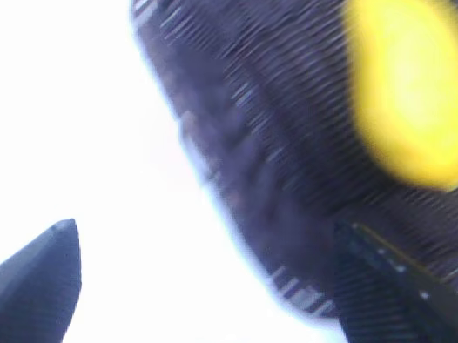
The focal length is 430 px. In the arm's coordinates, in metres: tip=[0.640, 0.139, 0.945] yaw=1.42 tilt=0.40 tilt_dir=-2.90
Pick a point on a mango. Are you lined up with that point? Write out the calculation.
Mango: pixel (409, 81)
Going straight down, the gripper lands at: (239, 191)
Offset right in the picture ≈ 0.090 m
Offset up in the picture ≈ 0.063 m
Picture right, in the arm's axes = (cos(yaw), sin(yaw)) = (cos(1.42), sin(1.42)) = (0.150, 0.989)
Picture up, in the arm's axes = (-sin(yaw), cos(yaw)) = (-0.989, 0.150)
Move = offset right × picture right + offset up × picture up = 0.090 × (0.150, 0.989) + 0.063 × (-0.989, 0.150) = (-0.049, 0.098) m
Target = tip + move = (0.640, 0.139) + (-0.049, 0.098) = (0.591, 0.237) m
Distance to move = √((-0.049)² + 0.098²) = 0.110 m
Lined up (within 0.02 m)? 0.110 ≥ 0.02, so no
